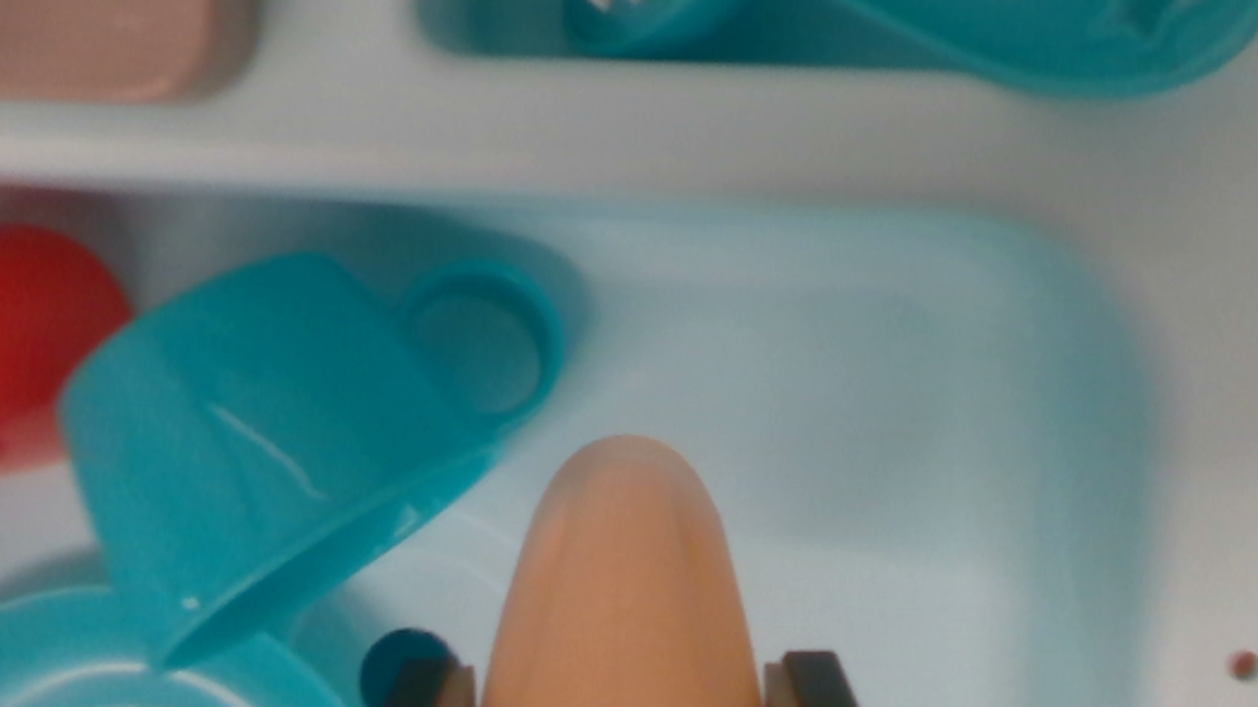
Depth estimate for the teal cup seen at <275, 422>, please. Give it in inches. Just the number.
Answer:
7.9
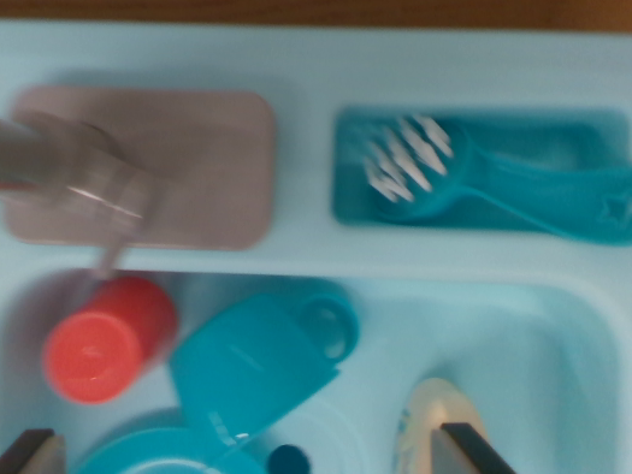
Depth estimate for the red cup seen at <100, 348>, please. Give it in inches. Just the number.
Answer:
9.7
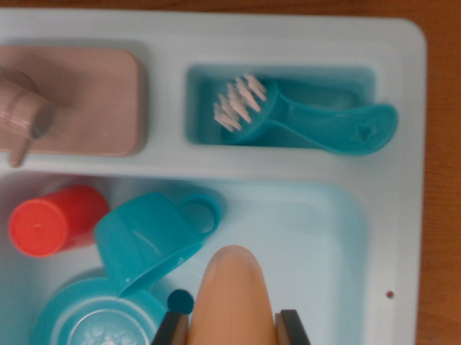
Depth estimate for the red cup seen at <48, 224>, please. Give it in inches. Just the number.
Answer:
9.1
